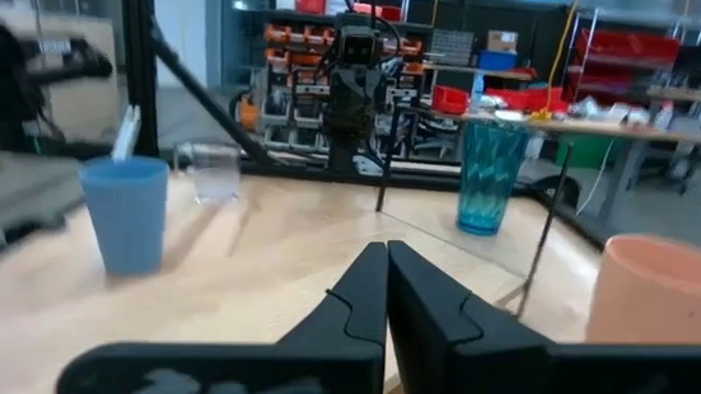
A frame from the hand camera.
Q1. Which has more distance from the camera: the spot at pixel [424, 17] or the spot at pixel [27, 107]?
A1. The spot at pixel [424, 17] is deeper.

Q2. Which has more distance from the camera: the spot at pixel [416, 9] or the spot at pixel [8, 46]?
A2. The spot at pixel [416, 9] is deeper.

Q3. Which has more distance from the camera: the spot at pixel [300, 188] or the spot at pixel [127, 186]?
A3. The spot at pixel [300, 188] is deeper.

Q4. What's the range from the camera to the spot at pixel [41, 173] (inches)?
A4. Roughly 26.0 in.

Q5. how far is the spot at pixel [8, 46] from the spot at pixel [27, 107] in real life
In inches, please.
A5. Around 4.1 in.

